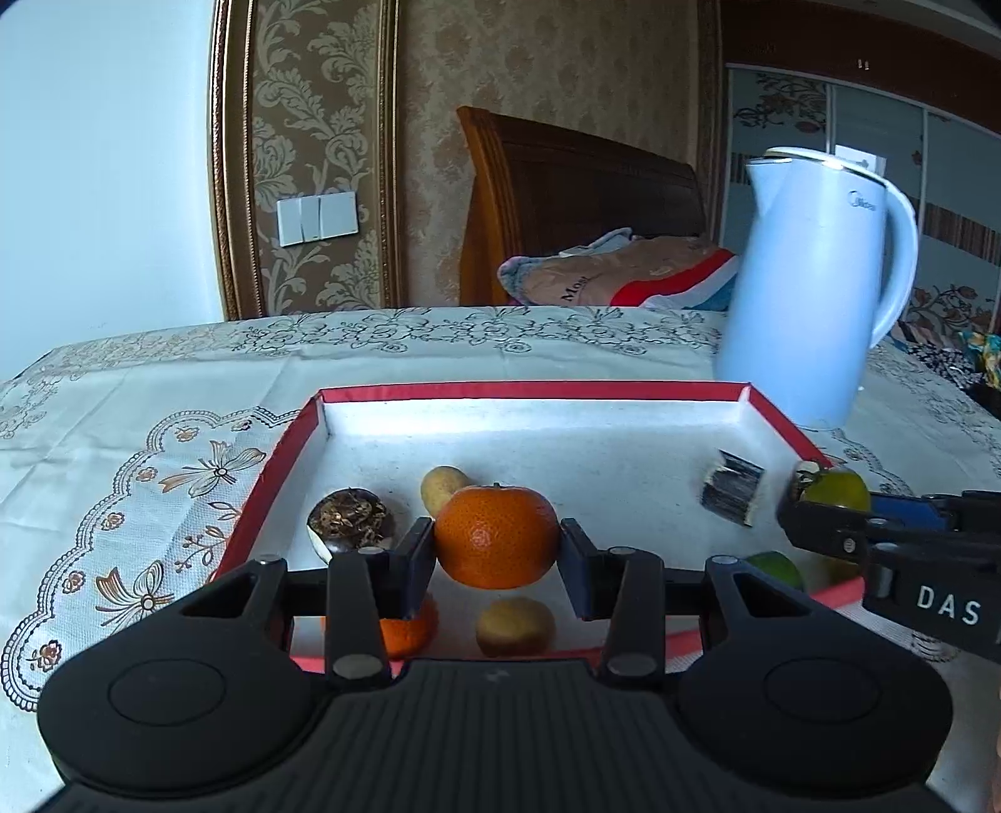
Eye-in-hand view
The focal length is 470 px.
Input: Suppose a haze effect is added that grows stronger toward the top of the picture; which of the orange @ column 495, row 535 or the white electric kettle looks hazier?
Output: The white electric kettle
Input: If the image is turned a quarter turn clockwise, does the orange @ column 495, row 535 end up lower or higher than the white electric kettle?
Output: Higher
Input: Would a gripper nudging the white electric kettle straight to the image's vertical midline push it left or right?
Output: Left
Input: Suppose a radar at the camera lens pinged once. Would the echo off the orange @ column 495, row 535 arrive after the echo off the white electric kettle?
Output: No
